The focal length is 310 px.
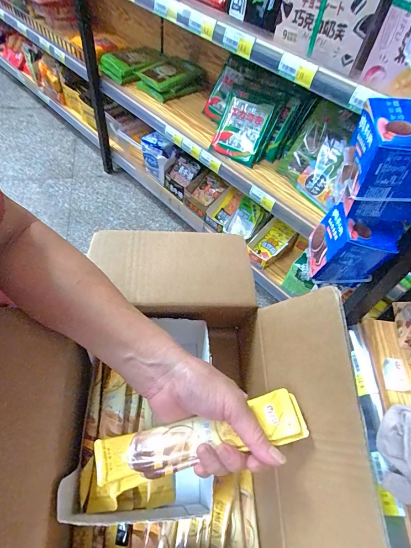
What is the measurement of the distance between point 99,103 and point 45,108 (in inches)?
26.11

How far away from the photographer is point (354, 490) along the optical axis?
0.781ft

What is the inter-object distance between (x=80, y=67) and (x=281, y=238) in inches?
36.57

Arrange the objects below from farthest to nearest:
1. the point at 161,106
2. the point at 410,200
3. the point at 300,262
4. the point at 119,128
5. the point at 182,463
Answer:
the point at 119,128, the point at 161,106, the point at 300,262, the point at 410,200, the point at 182,463

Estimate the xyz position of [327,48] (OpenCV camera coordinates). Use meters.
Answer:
(0.210, -0.388, 0.538)

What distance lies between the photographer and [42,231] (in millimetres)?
324

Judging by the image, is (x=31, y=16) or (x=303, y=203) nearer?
(x=303, y=203)

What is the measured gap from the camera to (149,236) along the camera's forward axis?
0.397 m

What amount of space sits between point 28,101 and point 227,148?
139.2cm

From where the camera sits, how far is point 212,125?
0.936 meters

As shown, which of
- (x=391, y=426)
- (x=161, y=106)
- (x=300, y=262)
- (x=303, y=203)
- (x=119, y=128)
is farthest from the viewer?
(x=119, y=128)

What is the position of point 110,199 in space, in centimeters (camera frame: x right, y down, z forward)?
(-38.3, -30.1, 126.6)

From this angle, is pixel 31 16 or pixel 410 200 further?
pixel 31 16

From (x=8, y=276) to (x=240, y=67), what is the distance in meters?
0.867

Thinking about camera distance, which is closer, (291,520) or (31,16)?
(291,520)

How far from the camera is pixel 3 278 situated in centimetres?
30.5

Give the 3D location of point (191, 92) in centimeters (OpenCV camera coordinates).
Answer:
(-4.7, -61.2, 105.5)

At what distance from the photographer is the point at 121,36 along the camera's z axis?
124.9cm

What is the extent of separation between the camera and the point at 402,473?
43.0cm

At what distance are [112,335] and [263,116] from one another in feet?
2.370

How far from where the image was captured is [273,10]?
56.3 centimetres

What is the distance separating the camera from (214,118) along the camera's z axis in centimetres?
95.7

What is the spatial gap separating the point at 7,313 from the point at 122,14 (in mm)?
1353
